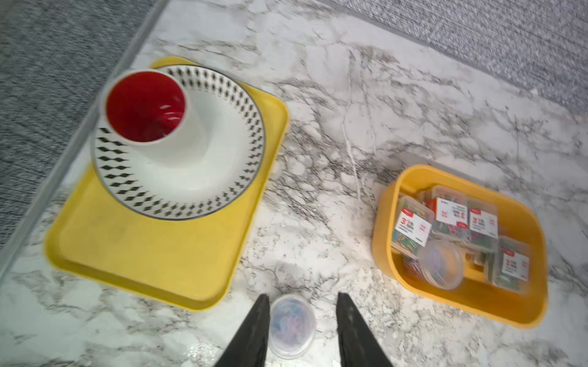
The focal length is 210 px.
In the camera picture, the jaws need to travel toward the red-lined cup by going up.
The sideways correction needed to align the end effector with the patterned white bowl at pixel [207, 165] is 130 millimetres to the left.
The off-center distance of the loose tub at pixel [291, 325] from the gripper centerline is 10 millimetres to the left.
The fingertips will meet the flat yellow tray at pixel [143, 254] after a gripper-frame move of 198 millimetres to the left, 99 millimetres down and 132 millimetres forward.
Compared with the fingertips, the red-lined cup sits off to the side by 184 millimetres to the left.
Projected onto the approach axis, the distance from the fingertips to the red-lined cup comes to 194 millimetres.
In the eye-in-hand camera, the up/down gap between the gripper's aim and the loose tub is 144 millimetres down.
